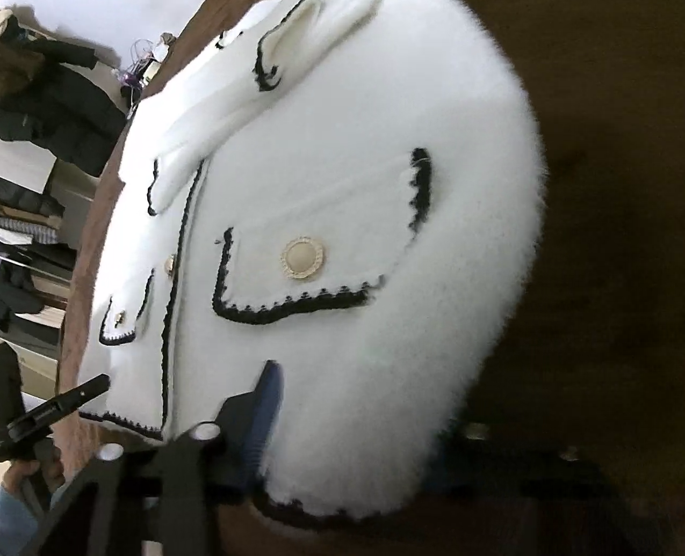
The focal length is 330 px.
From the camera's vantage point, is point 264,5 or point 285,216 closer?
point 285,216

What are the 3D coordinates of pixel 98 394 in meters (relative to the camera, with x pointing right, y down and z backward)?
(-0.239, 0.114, -0.246)

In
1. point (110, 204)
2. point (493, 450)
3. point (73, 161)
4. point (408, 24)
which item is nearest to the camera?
point (493, 450)

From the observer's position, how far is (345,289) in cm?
13.5

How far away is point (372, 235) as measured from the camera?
5.24 inches

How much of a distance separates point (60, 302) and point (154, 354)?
6.101ft

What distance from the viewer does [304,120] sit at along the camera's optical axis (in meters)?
0.19

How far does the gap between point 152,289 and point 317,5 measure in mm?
276

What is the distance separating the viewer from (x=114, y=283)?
1.051 feet

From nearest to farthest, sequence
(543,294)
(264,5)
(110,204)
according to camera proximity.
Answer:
1. (543,294)
2. (264,5)
3. (110,204)

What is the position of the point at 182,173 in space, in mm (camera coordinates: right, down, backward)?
(-148, -98, -273)

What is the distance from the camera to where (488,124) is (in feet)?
0.37

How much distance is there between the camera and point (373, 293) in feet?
0.41

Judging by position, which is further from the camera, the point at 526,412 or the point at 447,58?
the point at 447,58

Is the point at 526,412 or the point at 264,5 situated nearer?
the point at 526,412

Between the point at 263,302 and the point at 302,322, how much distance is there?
0.094 ft

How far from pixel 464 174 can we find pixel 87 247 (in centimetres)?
67.0

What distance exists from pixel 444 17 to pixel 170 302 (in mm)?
261

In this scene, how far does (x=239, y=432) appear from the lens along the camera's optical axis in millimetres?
80

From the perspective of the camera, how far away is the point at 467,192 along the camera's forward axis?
4.35 inches

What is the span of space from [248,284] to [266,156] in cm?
8.6

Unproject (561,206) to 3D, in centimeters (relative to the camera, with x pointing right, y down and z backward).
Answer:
(7.8, -2.6, -9.8)

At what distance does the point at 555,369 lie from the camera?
87mm
